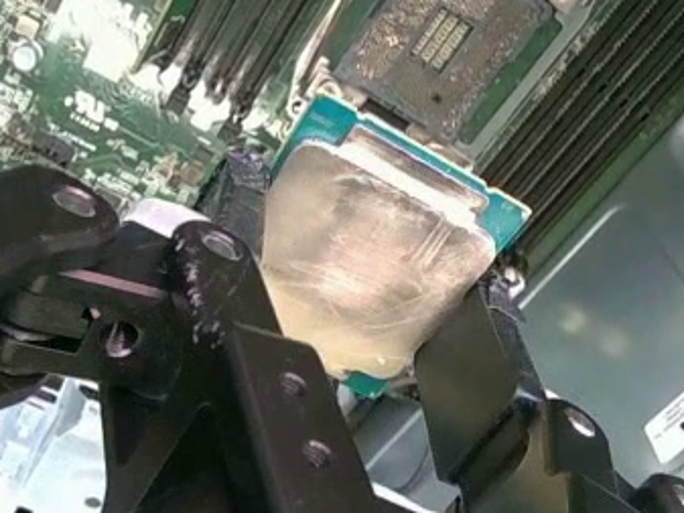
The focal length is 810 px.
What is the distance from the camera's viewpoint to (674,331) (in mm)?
252

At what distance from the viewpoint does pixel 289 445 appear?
0.251ft

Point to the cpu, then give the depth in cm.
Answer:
[368, 250], 14.5 cm

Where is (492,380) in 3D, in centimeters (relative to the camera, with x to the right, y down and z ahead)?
(2.5, 2.0, 13.3)

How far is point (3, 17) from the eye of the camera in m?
0.275

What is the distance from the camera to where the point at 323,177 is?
5.39 inches

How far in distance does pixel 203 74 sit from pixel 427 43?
0.077 meters

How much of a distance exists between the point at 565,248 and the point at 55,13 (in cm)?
20.8

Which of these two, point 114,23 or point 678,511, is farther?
point 114,23

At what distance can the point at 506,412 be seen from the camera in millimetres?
126

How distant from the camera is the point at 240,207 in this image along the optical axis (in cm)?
12.9

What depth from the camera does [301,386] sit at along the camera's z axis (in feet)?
0.285

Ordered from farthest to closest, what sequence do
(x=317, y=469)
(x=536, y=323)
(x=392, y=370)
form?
(x=536, y=323) → (x=392, y=370) → (x=317, y=469)

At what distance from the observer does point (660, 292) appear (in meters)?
0.267

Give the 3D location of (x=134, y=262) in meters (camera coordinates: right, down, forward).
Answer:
(-0.028, 0.001, 0.109)

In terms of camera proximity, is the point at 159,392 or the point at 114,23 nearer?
the point at 159,392

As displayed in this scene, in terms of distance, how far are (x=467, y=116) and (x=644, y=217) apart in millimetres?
73

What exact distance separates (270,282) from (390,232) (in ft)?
0.078
